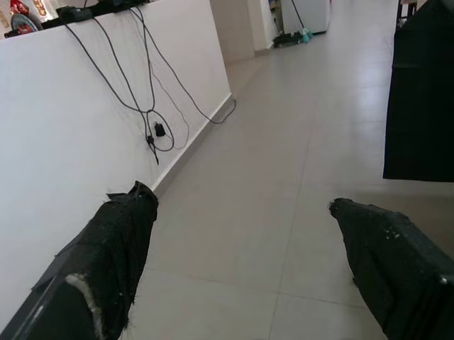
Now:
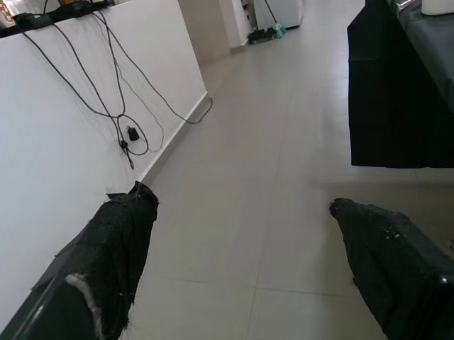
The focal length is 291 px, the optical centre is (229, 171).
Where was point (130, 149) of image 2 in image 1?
[155, 144]
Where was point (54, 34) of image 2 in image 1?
[94, 28]
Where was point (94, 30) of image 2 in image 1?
[131, 26]
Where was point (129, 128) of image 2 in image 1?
[156, 124]
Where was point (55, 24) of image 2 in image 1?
[95, 18]
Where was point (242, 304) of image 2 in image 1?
[265, 309]
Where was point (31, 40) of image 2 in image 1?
[72, 32]
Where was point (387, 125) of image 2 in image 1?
[427, 135]
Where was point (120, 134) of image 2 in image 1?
[149, 129]
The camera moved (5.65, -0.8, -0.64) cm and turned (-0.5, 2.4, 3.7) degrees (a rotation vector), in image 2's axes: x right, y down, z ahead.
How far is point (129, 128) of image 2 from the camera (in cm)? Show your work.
In image 1: (156, 124)
Lens distortion: small
Without the rotation = (156, 124) rotated by (0.5, -2.4, -3.7) degrees = (140, 126)
Disparity in x = 140 − 129 = 11 px
Pixels from centre = 140 − 229 = -89 px
Depth = (focal length × move right − pixels from centre × move ahead) / disparity = (291 × 5.65 − (-89) × (-0.64)) / 11 = (1644.15 − 56.96) / 11 = 1587.19 / 11 = 144.3 cm
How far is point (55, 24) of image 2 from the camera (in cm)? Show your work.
In image 1: (95, 18)
Lens distortion: small
Without the rotation = (95, 18) rotated by (0.5, -2.4, -3.7) degrees = (69, 21)
Disparity in x = 69 − 55 = 14 px
Pixels from centre = 69 − 229 = -160 px
Depth = (focal length × move right − pixels from centre × move ahead) / disparity = (291 × 5.65 − (-160) × (-0.64)) / 14 = (1644.15 − 102.4) / 14 = 1541.75 / 14 = 110.1 cm
